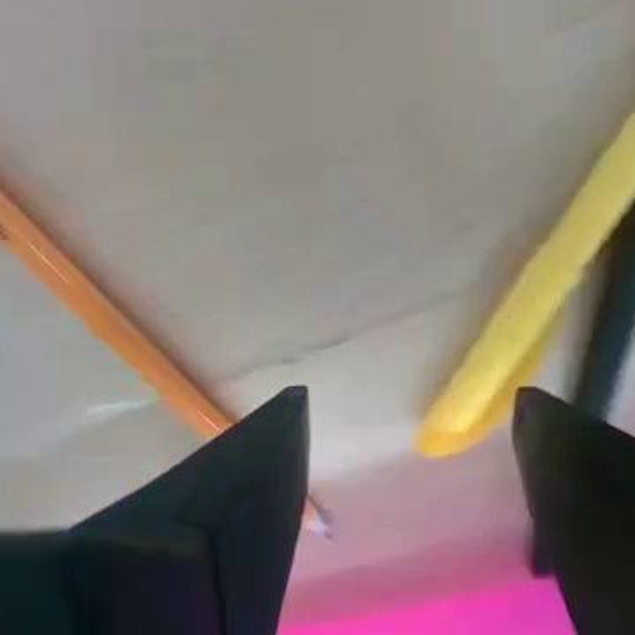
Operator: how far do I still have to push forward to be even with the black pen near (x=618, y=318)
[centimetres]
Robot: 3 cm
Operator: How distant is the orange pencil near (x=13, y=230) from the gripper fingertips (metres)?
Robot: 0.10 m
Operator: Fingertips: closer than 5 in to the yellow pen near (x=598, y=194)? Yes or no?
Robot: yes
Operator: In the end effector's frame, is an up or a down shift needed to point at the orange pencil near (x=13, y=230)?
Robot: up
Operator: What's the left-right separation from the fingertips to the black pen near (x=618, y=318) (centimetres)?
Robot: 5 cm to the right
